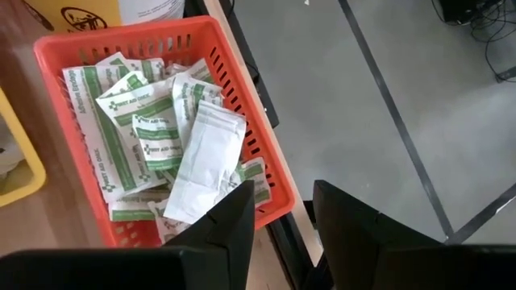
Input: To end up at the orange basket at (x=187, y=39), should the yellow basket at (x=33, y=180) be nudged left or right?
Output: Right.
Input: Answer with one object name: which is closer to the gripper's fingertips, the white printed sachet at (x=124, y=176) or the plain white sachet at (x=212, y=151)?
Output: The plain white sachet.
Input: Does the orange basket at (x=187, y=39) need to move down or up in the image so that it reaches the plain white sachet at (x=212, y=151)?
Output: Down.
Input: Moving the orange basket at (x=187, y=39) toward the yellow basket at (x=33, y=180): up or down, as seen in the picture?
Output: Down.
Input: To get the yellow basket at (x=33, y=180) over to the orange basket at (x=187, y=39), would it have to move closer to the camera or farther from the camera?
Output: Farther.
